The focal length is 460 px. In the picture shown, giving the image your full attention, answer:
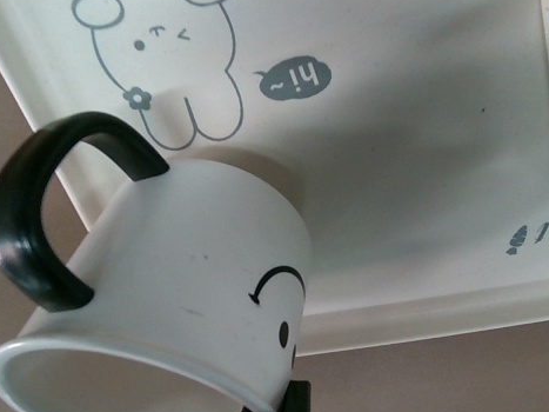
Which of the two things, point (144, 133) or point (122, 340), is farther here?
point (144, 133)

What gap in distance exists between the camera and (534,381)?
26.1cm

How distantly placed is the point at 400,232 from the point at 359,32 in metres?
0.091

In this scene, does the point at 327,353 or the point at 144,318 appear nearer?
the point at 144,318

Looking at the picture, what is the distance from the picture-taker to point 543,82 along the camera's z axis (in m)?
0.174

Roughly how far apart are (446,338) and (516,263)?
60 millimetres

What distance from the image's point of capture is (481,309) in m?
0.228

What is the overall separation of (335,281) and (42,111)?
0.148 meters

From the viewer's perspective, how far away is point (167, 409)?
6.86 inches

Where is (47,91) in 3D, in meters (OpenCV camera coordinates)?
(-0.088, -0.044, 0.187)

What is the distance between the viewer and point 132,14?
0.172 m

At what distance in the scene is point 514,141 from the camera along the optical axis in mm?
186

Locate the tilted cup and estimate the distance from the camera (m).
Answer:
[165, 290], 0.121 m

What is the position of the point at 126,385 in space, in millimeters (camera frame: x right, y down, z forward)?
(-56, 68, 172)

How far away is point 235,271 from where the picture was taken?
13.5 cm

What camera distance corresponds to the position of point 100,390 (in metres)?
0.166

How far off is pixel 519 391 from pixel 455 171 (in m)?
0.167

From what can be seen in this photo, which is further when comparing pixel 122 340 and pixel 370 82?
pixel 370 82
